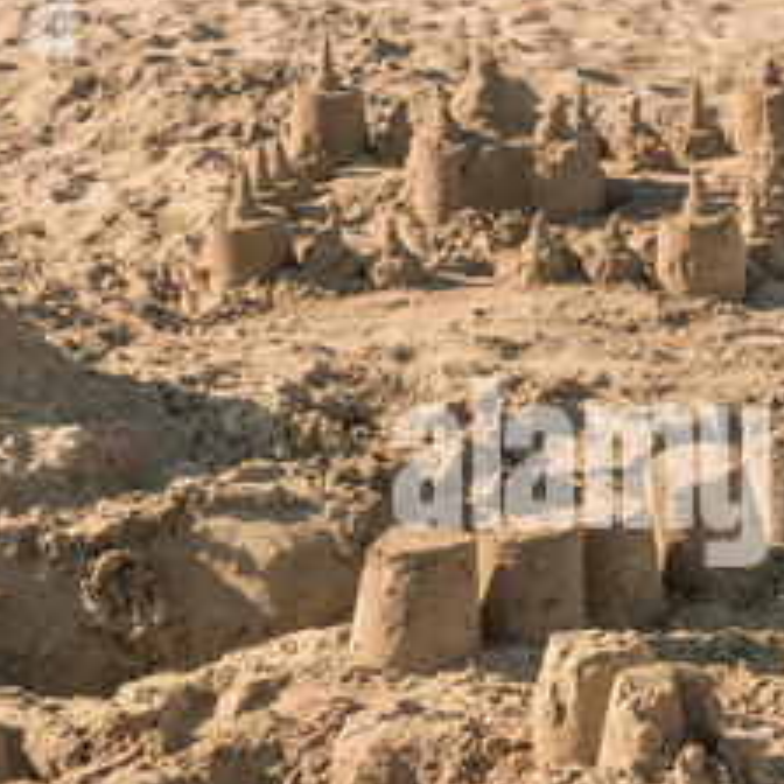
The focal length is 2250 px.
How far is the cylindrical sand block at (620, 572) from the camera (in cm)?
712.9
